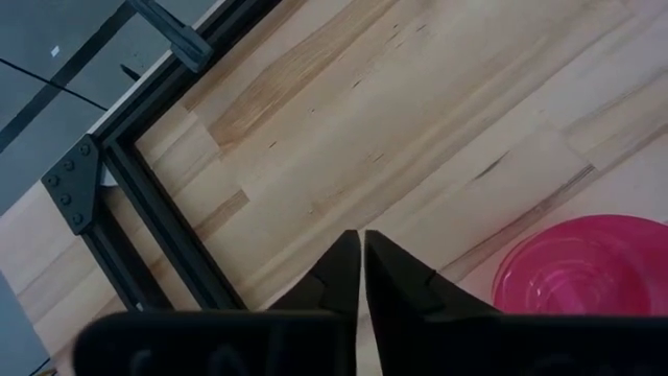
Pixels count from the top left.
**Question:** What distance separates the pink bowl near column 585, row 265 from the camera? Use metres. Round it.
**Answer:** Somewhere near 0.22 metres.

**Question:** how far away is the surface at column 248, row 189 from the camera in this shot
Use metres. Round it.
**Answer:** Looks like 0.27 metres.

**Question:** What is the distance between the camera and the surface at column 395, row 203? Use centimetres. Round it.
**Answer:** 25 centimetres from the camera.

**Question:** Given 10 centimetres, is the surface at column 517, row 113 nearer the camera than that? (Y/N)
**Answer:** N

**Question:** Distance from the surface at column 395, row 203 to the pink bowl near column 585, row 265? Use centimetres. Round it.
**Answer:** That's roughly 13 centimetres.

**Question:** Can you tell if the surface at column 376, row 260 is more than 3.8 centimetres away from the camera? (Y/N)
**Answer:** Y

